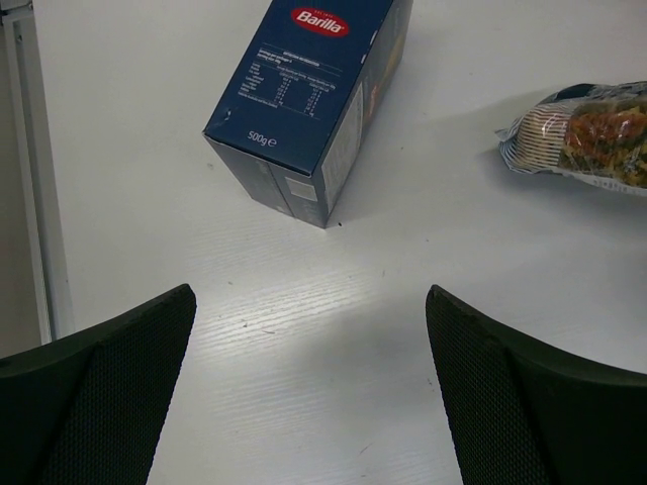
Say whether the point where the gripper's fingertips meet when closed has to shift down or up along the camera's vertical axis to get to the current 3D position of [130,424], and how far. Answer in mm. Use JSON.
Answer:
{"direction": "down", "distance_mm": 30}

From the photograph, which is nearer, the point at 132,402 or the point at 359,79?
the point at 132,402

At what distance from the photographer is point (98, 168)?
1.291 ft

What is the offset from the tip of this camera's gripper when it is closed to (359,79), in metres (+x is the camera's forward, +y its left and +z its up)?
(0.102, -0.029, 0.123)

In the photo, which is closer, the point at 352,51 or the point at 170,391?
the point at 170,391

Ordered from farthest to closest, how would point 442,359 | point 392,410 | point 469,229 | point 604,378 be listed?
point 469,229, point 392,410, point 442,359, point 604,378

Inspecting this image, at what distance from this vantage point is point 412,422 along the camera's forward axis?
338 mm

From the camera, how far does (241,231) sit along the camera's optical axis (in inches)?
14.76

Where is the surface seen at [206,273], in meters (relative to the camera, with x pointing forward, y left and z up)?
(0.369, 0.109, -0.025)

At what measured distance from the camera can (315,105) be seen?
245mm

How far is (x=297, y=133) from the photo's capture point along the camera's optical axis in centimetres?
24.2

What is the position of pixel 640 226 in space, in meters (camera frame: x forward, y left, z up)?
(0.359, -0.289, 0.018)

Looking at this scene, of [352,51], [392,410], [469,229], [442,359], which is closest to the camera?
[442,359]

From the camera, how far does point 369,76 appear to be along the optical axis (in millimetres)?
273

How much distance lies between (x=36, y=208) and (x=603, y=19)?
60.9 cm

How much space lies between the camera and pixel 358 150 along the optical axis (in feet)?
1.177

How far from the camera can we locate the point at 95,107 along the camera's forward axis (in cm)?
40.6

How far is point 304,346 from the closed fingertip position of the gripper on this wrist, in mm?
217

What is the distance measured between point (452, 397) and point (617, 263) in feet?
1.088

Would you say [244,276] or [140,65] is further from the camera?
[140,65]

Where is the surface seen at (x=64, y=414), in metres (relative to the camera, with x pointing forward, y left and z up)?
(0.076, 0.050, -0.033)

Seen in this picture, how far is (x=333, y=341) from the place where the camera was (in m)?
0.353

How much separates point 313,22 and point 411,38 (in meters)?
0.190

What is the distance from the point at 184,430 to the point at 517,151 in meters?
0.368

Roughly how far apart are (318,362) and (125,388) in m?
0.264

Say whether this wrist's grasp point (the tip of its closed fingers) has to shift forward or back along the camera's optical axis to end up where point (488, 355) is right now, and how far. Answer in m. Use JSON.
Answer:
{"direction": "back", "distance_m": 0.061}

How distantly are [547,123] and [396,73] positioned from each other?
6.41 inches
